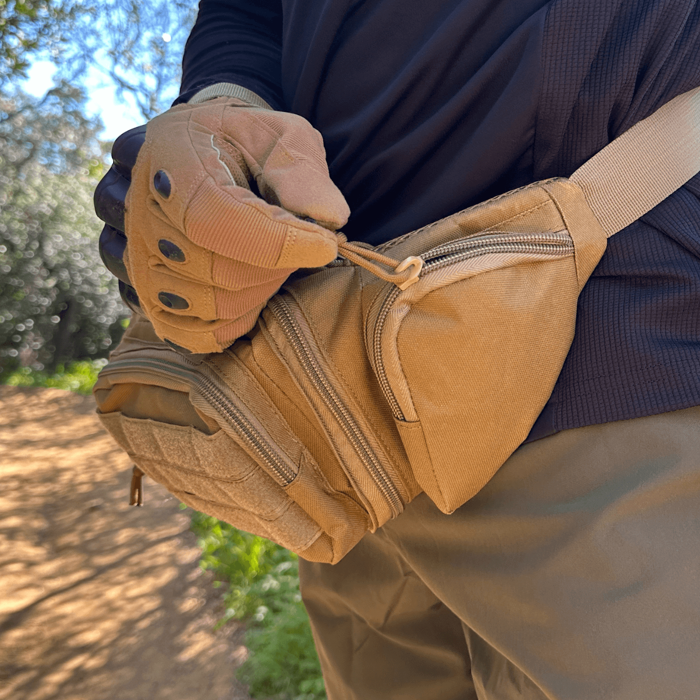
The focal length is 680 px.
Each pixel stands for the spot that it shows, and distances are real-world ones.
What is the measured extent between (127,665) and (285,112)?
11.5 ft

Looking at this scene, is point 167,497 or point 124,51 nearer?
point 167,497

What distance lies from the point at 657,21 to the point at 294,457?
2.47ft

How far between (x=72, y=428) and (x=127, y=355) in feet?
24.2

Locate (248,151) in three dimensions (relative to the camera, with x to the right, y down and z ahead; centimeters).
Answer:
(-14, -28, 94)

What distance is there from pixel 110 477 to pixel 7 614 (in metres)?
2.40

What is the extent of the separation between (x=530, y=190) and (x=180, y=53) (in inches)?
299

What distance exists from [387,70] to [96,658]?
12.1 feet

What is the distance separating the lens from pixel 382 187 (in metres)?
1.05

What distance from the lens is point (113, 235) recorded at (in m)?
1.08

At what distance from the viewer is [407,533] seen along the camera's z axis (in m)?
1.10

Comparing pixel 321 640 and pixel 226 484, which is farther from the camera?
pixel 321 640

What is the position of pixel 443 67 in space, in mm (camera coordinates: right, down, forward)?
(133, -403, 973)

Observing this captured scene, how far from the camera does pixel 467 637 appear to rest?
3.50 ft

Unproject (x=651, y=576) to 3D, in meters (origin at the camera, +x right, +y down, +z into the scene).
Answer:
(0.34, 0.26, 0.77)

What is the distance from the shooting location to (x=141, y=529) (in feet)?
17.3

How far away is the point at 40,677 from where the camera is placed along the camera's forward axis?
138 inches

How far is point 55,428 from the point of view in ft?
25.9

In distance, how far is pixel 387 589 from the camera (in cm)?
130

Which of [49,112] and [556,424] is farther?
[49,112]

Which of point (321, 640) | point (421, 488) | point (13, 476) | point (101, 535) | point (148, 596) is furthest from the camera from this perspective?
point (13, 476)

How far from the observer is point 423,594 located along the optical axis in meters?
1.29

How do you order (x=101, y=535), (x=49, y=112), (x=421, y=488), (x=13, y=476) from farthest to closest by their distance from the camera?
(x=49, y=112) → (x=13, y=476) → (x=101, y=535) → (x=421, y=488)
